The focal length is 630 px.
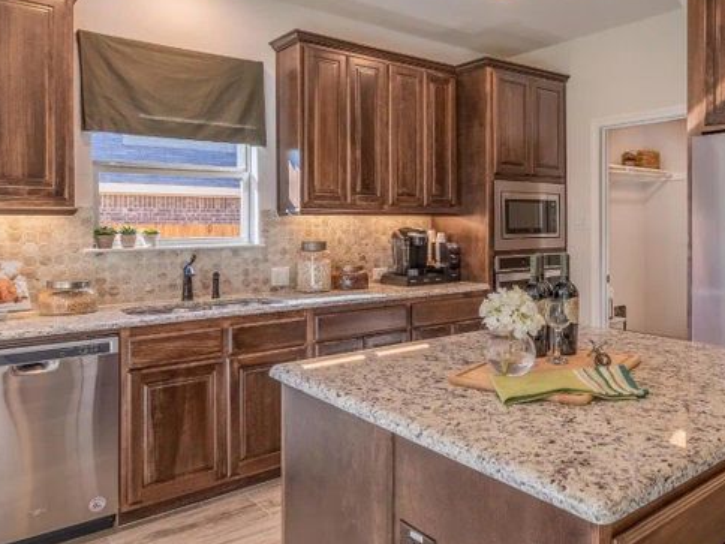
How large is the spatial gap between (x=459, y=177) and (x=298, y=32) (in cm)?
153

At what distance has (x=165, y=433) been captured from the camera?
319 centimetres

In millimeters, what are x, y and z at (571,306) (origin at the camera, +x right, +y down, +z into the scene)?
(647, 106, 1888)

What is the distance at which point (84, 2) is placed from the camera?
3.47 m

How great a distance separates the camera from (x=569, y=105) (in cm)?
467

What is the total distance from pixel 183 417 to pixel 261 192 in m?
1.44

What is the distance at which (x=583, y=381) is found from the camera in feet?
5.12

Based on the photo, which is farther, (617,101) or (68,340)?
(617,101)

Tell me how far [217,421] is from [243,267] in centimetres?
102

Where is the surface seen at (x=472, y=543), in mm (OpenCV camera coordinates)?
(225, 539, 1274)

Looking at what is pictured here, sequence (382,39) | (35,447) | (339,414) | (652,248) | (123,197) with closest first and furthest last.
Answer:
(339,414)
(35,447)
(123,197)
(382,39)
(652,248)

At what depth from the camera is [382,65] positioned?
4103 millimetres

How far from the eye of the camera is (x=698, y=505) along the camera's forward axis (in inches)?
46.3

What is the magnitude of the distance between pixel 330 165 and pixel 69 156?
4.58ft

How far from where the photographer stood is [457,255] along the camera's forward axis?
4559mm

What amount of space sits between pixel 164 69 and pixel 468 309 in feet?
7.62

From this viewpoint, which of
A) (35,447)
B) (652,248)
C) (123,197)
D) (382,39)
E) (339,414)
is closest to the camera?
(339,414)

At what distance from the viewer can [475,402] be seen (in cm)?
152

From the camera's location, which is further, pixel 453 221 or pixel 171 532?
pixel 453 221

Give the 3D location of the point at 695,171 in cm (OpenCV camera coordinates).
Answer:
(167, -50, 294)

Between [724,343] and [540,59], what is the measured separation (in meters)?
2.95

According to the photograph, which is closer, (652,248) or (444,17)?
(444,17)

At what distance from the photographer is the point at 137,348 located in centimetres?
307
